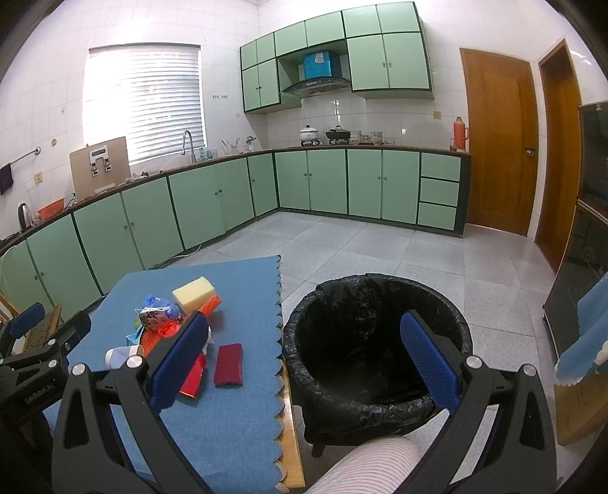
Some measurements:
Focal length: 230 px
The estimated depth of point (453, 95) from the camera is 1.7 meters.
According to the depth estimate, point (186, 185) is 1.8 meters from the camera.
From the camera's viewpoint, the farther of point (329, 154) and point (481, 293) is point (329, 154).
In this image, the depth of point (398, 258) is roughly 1.6 meters.
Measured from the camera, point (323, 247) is 1.9 meters away.
